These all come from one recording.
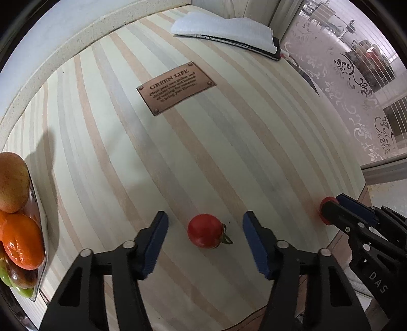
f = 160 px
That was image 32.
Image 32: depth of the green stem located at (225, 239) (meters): 0.12
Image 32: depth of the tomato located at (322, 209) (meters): 0.13
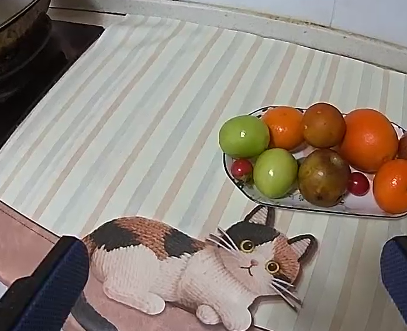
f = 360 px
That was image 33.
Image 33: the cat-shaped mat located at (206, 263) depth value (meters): 0.40
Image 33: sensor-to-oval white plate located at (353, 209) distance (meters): 0.40
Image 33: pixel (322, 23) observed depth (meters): 0.56
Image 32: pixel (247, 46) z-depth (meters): 0.16
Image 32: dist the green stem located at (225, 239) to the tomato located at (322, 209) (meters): 0.11
